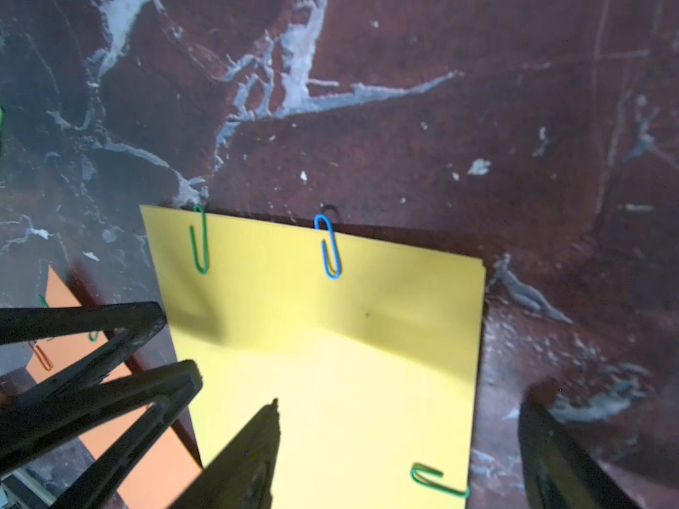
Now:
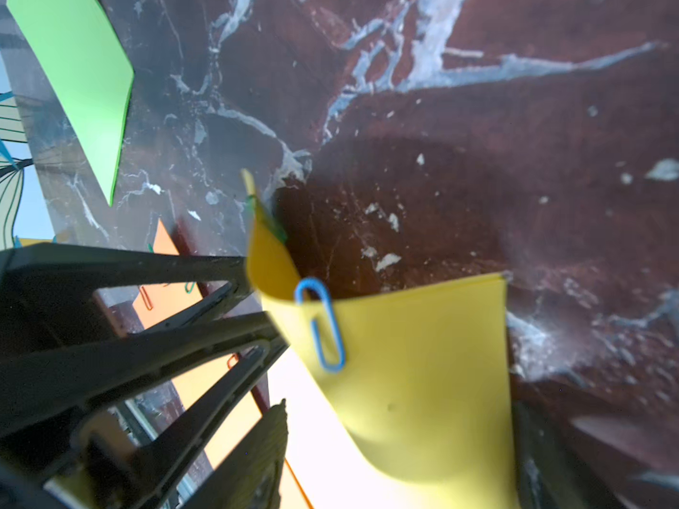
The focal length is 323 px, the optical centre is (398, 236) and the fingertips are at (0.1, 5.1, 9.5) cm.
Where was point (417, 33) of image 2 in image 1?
[284, 66]
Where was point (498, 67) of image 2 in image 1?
[352, 94]
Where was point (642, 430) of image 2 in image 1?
[502, 376]
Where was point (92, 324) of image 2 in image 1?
out of view
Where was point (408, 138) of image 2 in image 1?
[290, 158]
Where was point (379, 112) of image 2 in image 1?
[262, 137]
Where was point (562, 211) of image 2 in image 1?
[417, 207]
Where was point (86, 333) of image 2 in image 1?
out of view
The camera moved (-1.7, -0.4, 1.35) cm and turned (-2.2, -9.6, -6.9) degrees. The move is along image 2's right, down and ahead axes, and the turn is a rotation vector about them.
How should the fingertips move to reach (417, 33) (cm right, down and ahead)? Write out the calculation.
In image 1: (284, 66)
Lens distortion: small
Without the rotation = (284, 66) rotated by (2.2, 9.6, 6.9) degrees = (361, 48)
Disparity in x = 361 − 417 = -56 px
Pixels from centre = 361 − 398 = -37 px
Depth = (focal length × move right − pixels from centre × move ahead) / disparity = (323 × (-1.7) − (-37) × 1.35) / (-56) = (-549.1 − (-49.95)) / (-56) = -499.15 / (-56) = 8.9 cm
Right of the camera ≈ 0.5 cm
Down from the camera ≈ -5.2 cm
Offset = (right, down, depth) − fingertips = (0.5, -5.2, 8.9) − (0.1, 5.1, 9.5) = (0.4, -10.3, -0.6) cm
Between the fingers? no
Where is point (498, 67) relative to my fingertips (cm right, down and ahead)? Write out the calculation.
In image 1: (352, 94)
Lens distortion: small
Without the rotation = (352, 94) rotated by (2.2, 9.6, 6.9) degrees = (424, 78)
Disparity in x = 424 − 498 = -74 px
Pixels from centre = 424 − 398 = 26 px
Depth = (focal length × move right − pixels from centre × move ahead) / disparity = (323 × (-1.7) − 26 × 1.35) / (-74) = (-549.1 − 35.1) / (-74) = -584.2 / (-74) = 7.9 cm
Right of the camera ≈ 2.5 cm
Down from the camera ≈ -3.9 cm
Offset = (right, down, depth) − fingertips = (2.5, -3.9, 7.9) − (0.1, 5.1, 9.5) = (2.4, -9.0, -1.6) cm
Between the fingers? no
